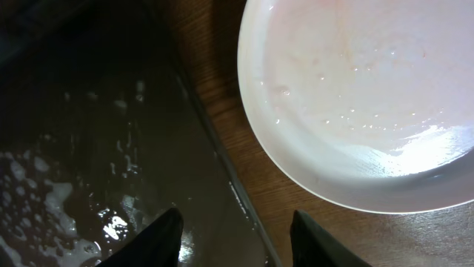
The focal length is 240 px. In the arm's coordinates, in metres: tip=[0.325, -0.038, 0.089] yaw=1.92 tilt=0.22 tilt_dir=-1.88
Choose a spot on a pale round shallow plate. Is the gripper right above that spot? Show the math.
Pale round shallow plate: pixel (432, 190)
Where the gripper would land: (257, 140)
Gap right in the image ≈ 0.118 m
Gap up in the image ≈ -0.021 m
Image right, in the arm's axes = (cos(yaw), sin(yaw)) = (cos(1.92), sin(1.92)) = (-0.342, 0.940)
Image up, in the arm's axes = (-sin(yaw), cos(yaw)) = (-0.940, -0.342)
Move = gap right × image right + gap up × image up = 0.118 × (-0.342, 0.940) + (-0.021) × (-0.940, -0.342) = (-0.021, 0.118) m
New position = tip + move = (0.325, -0.038) + (-0.021, 0.118) = (0.304, 0.080) m
Length of the move = √((-0.021)² + 0.118²) = 0.120 m
Lined up (within 0.02 m)? 0.120 ≥ 0.02, so no
